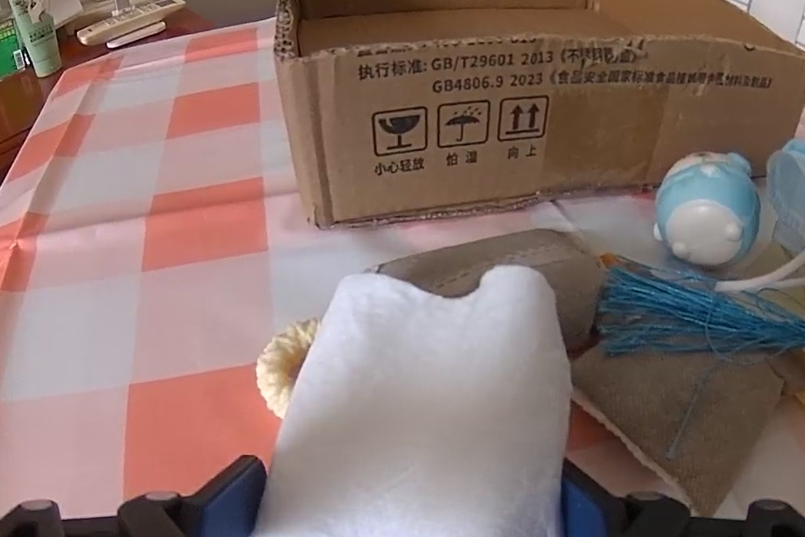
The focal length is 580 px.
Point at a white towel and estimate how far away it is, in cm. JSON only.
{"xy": [413, 499], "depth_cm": 12.1}
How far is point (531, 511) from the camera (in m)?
0.117
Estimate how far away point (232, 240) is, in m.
0.231
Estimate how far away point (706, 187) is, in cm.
19.5
